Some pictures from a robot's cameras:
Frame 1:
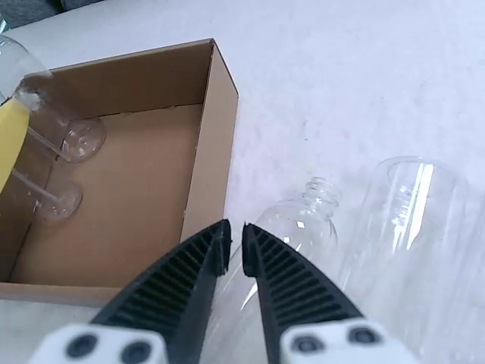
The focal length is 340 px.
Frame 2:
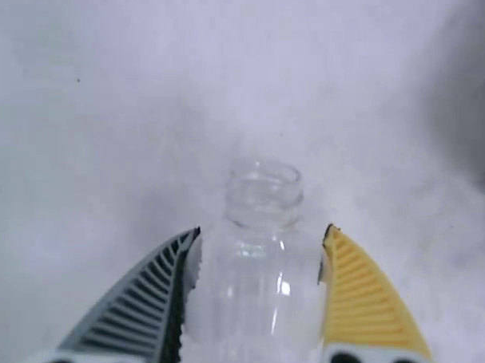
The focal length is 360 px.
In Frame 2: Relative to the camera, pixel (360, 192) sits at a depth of 15 centimetres.
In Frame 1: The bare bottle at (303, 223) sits 20 centimetres from the camera.
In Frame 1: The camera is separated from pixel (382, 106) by 22 centimetres.
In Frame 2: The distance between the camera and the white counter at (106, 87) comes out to 15 centimetres.
